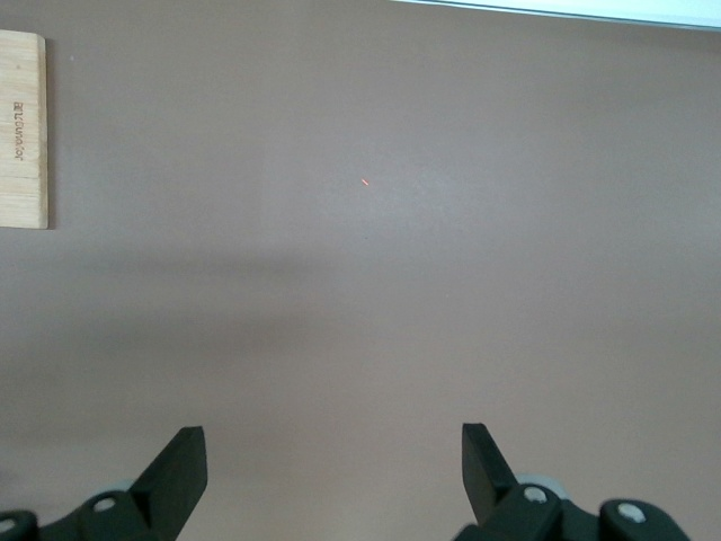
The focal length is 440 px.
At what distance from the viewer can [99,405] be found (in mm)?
591

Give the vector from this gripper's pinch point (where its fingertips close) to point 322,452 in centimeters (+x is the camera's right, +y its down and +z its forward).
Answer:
(-4.7, 19.7, 45.6)

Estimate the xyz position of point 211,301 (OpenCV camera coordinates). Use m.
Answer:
(-0.205, 0.039, 0.587)

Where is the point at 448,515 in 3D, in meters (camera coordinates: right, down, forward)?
(0.127, 0.361, 0.643)

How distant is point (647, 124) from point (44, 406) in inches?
35.98

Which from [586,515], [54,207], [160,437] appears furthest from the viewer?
[160,437]

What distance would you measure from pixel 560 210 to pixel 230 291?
46.8 centimetres

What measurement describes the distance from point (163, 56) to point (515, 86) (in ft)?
1.51

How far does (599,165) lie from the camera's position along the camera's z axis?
23.73 inches

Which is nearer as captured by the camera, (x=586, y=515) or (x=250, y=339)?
(x=586, y=515)

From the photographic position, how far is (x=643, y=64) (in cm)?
59.1

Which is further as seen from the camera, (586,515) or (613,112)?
(613,112)

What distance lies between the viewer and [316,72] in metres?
0.56

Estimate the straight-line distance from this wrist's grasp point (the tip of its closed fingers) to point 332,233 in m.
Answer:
0.44

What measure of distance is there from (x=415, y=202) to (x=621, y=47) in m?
0.35

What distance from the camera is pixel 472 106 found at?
0.58 meters

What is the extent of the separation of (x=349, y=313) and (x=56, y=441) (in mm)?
438

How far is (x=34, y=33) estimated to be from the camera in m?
0.53

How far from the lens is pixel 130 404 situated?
1.947 feet

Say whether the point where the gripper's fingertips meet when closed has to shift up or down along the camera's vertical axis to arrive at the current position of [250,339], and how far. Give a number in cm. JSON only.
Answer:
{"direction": "down", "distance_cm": 3.3}

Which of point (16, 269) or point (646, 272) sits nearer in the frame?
point (16, 269)

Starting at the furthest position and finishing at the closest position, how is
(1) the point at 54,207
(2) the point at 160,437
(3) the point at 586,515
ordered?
(2) the point at 160,437, (1) the point at 54,207, (3) the point at 586,515

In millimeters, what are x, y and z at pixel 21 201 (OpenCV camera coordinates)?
(-432, -90, 546)

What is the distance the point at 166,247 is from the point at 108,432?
270 mm

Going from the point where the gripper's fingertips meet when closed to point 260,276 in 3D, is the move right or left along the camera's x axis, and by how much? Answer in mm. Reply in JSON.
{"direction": "left", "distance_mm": 127}

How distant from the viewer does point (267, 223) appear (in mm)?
581

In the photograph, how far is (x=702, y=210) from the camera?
62.0cm
